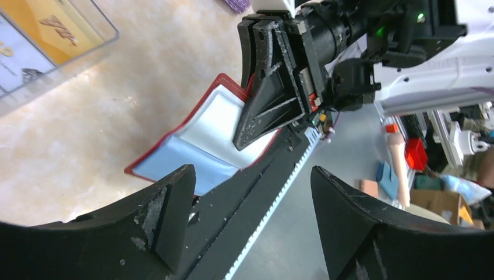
Is the yellow-orange credit card at <48, 20> at a distance of less than 10 centimetres from the tips of the gripper fingers?
no

